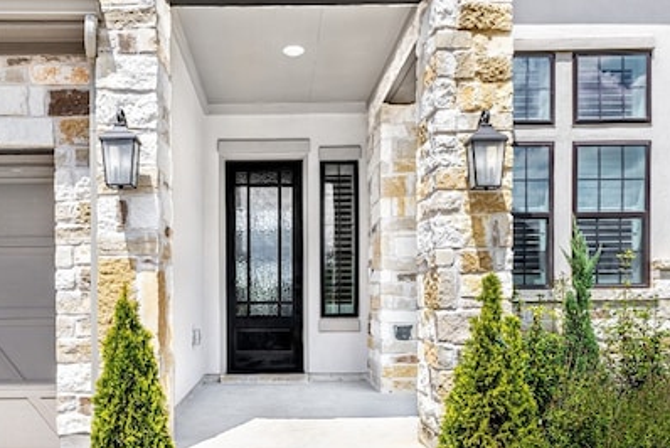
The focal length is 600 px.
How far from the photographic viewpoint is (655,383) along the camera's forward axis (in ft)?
13.7

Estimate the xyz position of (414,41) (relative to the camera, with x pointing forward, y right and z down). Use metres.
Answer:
(4.55, 0.58, -1.34)

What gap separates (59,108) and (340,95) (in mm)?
3279

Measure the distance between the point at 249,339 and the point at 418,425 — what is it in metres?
3.01

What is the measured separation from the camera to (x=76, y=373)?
3937 mm

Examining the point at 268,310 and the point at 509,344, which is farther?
the point at 268,310

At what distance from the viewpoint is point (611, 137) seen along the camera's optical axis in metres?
5.64

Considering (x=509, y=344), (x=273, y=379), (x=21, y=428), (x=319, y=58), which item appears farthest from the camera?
(x=273, y=379)

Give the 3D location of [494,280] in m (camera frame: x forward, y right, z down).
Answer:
(3.56, 0.93, 0.34)

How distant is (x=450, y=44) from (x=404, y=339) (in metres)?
3.14

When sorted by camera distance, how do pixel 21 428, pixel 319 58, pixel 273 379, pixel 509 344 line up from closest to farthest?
1. pixel 509 344
2. pixel 21 428
3. pixel 319 58
4. pixel 273 379

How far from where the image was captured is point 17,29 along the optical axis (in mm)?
3897

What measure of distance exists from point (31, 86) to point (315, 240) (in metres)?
3.57

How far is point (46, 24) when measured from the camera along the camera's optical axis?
3888 mm

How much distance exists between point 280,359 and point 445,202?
375cm

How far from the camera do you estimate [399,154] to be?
6036 mm

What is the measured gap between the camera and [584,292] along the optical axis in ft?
15.3

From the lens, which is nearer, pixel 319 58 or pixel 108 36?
pixel 108 36

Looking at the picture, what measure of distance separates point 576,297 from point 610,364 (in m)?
0.62

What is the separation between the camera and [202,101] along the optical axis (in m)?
6.52

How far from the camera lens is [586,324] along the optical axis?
4560 millimetres

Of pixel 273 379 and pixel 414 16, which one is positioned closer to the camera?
pixel 414 16

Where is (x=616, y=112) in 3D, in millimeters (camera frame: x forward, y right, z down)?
(5675, 2563, -1008)
